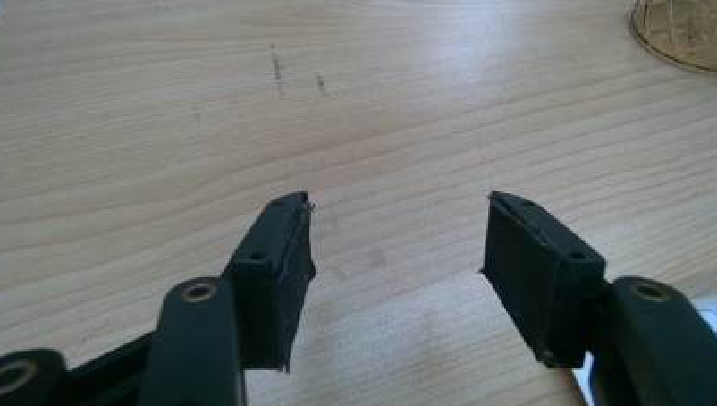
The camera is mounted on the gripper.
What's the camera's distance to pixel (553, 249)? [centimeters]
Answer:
7.2
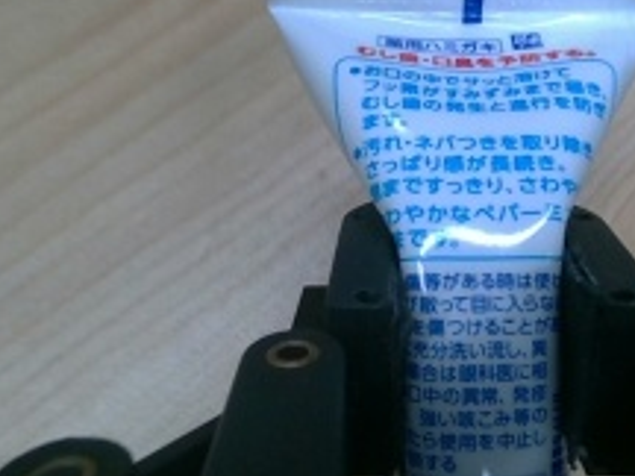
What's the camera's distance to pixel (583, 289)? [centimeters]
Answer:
7.7
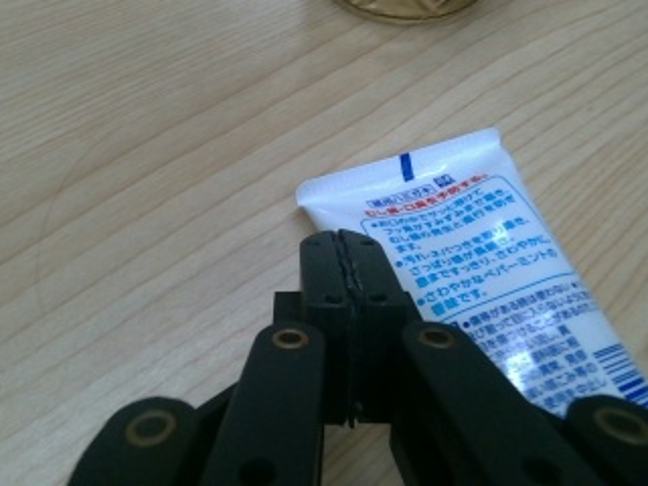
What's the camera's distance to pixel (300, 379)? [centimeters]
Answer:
6.2
